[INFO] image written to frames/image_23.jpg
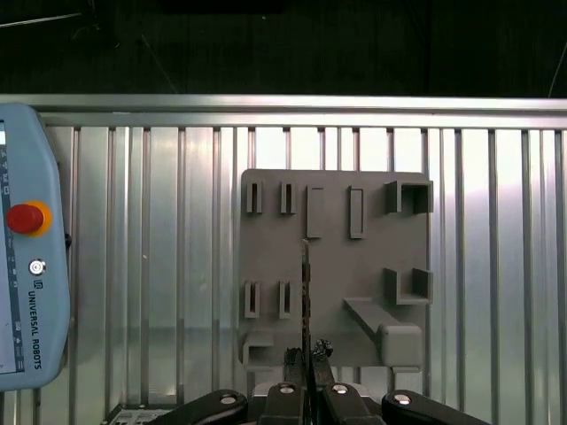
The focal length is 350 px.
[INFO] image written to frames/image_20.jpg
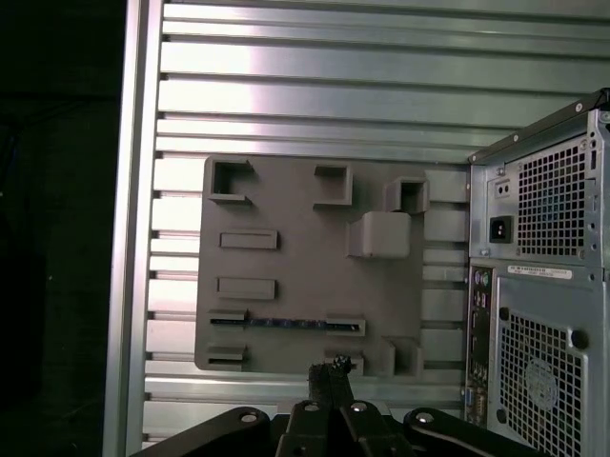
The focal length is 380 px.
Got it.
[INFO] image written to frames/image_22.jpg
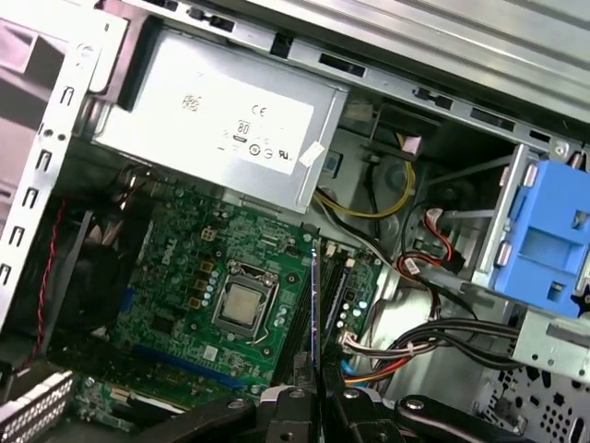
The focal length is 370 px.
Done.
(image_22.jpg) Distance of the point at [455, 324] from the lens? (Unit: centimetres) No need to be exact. 29 centimeters
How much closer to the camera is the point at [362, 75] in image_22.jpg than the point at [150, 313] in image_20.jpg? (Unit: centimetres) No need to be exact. 17 centimeters
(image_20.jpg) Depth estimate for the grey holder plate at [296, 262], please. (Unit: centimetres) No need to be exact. 37 centimeters
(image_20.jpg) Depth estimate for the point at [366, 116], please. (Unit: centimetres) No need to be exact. 38 centimeters
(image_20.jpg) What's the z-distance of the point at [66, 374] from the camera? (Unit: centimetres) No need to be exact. 116 centimeters
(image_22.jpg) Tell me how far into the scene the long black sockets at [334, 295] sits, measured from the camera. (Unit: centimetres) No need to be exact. 34 centimeters
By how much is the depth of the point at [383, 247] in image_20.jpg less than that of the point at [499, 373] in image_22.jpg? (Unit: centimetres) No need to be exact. 13 centimeters
